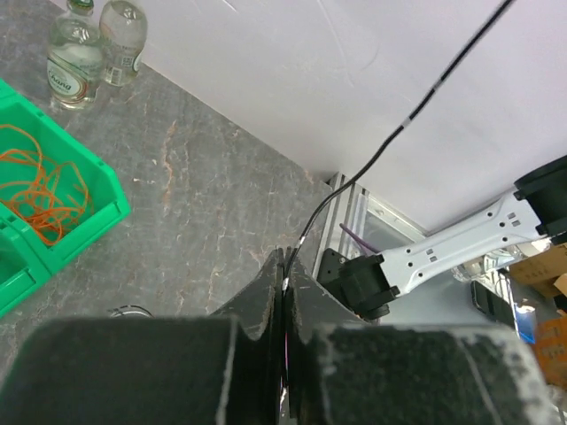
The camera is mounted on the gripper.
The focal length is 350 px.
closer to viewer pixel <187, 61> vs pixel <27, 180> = pixel <27, 180>
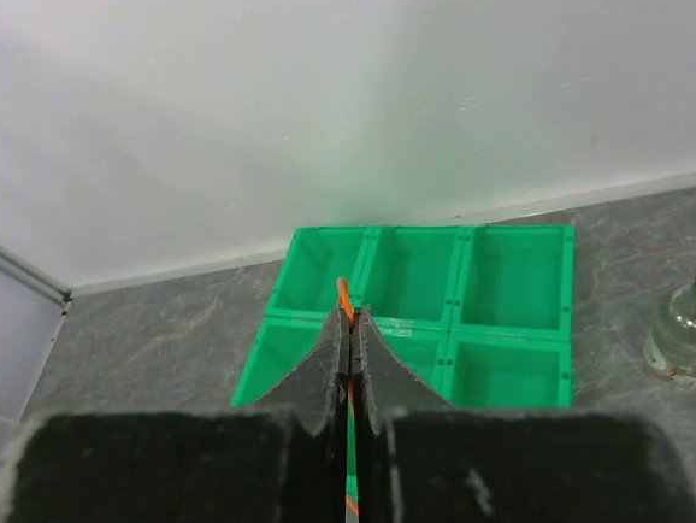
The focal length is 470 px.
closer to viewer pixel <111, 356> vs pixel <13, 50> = pixel <13, 50>
